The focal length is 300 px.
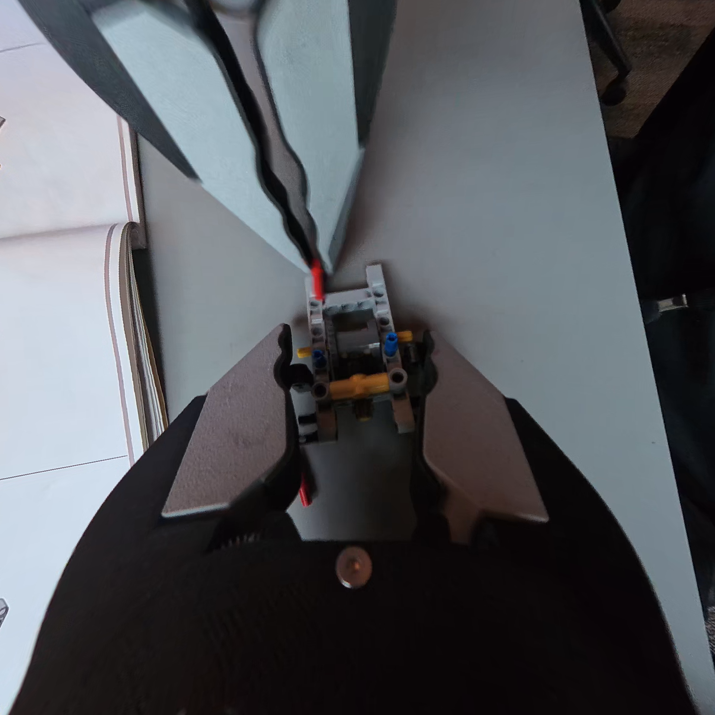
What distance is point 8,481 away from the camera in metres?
0.137

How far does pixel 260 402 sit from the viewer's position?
0.088 m

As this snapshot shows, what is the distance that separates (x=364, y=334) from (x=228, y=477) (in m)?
0.086

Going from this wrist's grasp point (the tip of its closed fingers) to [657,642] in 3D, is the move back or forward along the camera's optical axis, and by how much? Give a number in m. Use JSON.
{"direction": "back", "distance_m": 0.107}

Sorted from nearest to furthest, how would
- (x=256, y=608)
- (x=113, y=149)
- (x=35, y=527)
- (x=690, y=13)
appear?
(x=256, y=608), (x=35, y=527), (x=113, y=149), (x=690, y=13)

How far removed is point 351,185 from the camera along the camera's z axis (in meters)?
0.119

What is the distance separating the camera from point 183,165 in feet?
0.337

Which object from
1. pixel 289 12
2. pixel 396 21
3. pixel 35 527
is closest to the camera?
pixel 289 12

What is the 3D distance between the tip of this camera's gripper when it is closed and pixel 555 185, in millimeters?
145

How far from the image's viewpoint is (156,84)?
8.4cm

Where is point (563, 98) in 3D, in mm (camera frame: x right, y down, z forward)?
(127, -159, 184)

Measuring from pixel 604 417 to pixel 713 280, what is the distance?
0.337ft

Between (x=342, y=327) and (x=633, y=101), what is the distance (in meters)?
1.525

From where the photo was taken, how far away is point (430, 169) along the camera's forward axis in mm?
175

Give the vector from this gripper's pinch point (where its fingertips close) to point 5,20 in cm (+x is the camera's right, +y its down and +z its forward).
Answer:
(-21.3, -18.9, 2.9)

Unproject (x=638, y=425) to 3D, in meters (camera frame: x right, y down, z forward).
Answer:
(0.143, 0.034, 0.153)

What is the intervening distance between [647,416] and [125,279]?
0.879 ft

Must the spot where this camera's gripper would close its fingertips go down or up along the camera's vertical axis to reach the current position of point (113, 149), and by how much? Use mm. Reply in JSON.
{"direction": "up", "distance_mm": 102}

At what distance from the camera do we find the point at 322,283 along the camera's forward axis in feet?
0.501

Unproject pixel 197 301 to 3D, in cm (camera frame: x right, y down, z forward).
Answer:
(-8.5, -3.0, 15.9)

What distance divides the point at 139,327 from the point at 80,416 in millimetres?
48

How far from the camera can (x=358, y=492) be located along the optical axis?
0.145 metres

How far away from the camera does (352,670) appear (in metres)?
0.040

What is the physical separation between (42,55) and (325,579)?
0.310 metres

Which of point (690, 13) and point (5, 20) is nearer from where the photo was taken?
point (5, 20)

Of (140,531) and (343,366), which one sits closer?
(140,531)

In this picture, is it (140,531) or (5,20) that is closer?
(140,531)
